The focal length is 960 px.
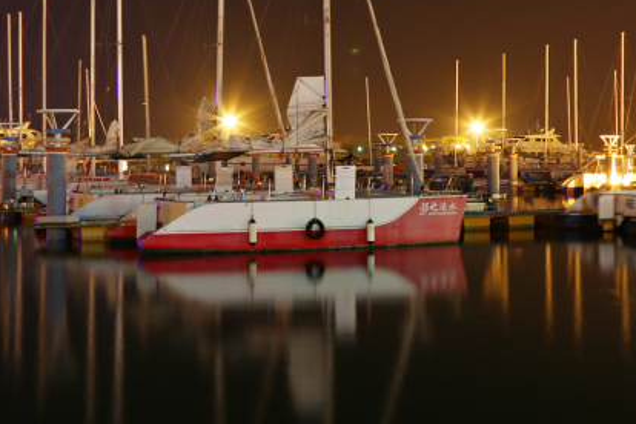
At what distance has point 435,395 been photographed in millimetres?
17139

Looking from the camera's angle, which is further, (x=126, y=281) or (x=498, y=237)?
(x=498, y=237)

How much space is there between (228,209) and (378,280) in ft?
20.0

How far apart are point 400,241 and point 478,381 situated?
16.4 m

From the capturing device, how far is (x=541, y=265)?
111 ft

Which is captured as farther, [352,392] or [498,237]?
[498,237]

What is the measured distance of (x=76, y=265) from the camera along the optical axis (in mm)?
32633

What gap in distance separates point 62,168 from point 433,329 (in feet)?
72.4

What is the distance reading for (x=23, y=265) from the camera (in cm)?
3299

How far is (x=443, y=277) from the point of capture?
29.9 meters

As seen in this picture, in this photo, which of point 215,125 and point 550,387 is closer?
point 550,387

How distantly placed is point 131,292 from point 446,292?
870 centimetres

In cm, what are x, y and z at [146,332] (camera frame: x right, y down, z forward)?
(-379, 262, 2161)

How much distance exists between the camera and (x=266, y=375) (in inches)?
714

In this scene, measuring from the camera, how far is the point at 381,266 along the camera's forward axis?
31284mm

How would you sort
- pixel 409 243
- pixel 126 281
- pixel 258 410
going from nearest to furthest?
pixel 258 410 < pixel 126 281 < pixel 409 243

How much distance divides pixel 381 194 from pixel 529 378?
681 inches

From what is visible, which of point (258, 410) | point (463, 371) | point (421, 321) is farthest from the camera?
point (421, 321)

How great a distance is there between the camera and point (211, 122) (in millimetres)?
38718

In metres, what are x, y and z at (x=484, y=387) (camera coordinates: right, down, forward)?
(2.96, 3.09, 17.78)

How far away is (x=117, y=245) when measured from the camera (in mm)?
36583

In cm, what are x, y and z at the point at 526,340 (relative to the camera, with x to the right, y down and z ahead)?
(453, 275, 2169)

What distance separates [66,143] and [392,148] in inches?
1026
